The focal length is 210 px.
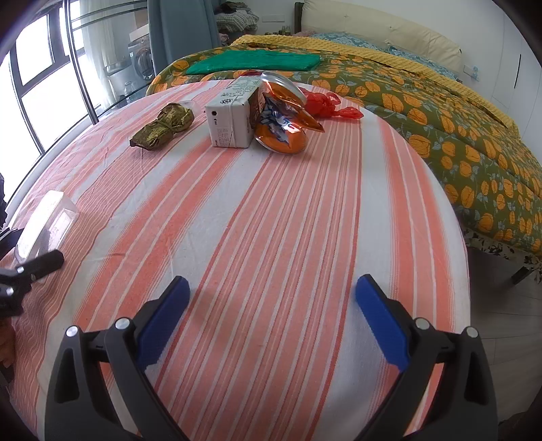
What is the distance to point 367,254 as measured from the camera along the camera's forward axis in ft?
0.407

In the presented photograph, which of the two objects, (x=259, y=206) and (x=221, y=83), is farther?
(x=221, y=83)

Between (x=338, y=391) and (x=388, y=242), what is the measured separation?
3.97 inches

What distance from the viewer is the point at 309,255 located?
0.125m

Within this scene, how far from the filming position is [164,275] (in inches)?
4.61

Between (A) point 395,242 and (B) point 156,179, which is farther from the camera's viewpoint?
(B) point 156,179

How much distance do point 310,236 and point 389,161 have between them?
0.441 ft

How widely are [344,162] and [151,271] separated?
183 mm

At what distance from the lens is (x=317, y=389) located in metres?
0.078

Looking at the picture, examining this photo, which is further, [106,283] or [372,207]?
[372,207]

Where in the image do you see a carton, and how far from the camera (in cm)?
[232,115], 16.6 cm

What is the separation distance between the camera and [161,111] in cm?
20.7

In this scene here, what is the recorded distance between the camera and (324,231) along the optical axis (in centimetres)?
13.6

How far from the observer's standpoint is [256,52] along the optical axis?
53.0 cm

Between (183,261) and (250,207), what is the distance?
60 millimetres

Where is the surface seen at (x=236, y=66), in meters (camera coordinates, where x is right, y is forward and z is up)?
(-0.087, 0.408, 0.392)

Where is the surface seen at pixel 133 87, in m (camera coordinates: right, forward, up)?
(-1.703, 1.735, 1.684)

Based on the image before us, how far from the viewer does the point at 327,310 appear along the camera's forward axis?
0.104 meters
